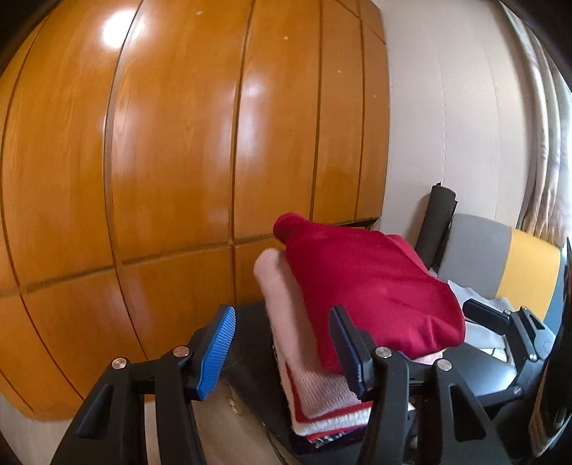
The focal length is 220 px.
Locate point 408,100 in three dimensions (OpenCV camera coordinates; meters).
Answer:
(0.869, -1.010, 1.065)

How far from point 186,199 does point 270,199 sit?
12.89 inches

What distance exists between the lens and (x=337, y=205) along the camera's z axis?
1090 millimetres

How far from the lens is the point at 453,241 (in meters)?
0.911

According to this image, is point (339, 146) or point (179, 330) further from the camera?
point (339, 146)

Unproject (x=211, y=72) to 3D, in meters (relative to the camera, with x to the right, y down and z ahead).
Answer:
(-0.232, -0.582, 0.529)

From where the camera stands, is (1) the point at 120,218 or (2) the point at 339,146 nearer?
(1) the point at 120,218

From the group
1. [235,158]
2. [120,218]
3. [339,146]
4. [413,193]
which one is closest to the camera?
[120,218]

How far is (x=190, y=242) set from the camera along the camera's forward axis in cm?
69.1

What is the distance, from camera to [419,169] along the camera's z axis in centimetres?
116.6

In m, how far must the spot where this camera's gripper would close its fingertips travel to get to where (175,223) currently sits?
0.624

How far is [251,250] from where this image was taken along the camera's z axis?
856 millimetres

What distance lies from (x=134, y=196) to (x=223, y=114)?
38.7 centimetres

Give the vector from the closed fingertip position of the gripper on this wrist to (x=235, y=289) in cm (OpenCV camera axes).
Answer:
(-18.8, 13.3, 73.2)

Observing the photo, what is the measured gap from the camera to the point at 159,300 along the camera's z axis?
0.670 m

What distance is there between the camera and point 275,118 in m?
0.728

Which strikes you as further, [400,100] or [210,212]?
[400,100]

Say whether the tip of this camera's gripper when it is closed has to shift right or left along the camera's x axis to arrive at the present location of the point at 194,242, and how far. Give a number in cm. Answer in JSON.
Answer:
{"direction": "left", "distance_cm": 29.5}

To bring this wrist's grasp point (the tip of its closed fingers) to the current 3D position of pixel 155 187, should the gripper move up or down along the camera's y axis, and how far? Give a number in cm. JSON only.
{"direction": "up", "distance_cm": 21.7}

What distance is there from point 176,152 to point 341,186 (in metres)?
0.802

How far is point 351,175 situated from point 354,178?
28 mm

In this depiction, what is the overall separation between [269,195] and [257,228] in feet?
0.443

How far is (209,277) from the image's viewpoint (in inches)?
30.43

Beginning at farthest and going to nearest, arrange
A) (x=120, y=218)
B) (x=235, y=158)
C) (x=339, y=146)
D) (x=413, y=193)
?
(x=413, y=193), (x=339, y=146), (x=235, y=158), (x=120, y=218)

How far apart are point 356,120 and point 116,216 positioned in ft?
3.876

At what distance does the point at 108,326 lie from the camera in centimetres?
56.0

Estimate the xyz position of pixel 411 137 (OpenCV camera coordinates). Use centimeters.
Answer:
(86.8, -74.0, 114.8)
